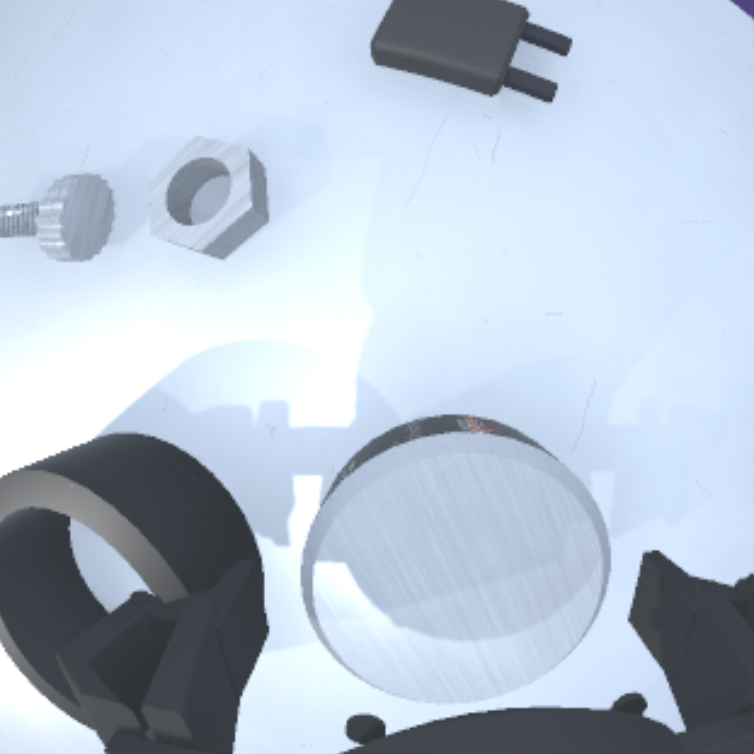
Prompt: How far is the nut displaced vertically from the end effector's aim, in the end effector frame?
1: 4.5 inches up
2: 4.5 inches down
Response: 1

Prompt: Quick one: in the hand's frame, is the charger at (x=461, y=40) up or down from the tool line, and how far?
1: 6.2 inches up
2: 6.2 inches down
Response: 1

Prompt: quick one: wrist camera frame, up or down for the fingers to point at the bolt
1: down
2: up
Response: 2

